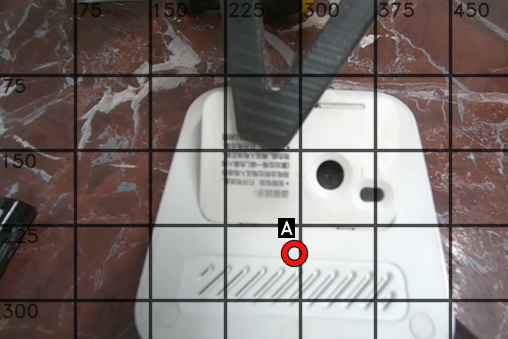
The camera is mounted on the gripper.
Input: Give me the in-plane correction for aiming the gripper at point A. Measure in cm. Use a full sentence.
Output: To line the gripper up with point A, it should move 0.0 centimetres to the left and 3.1 centimetres up.
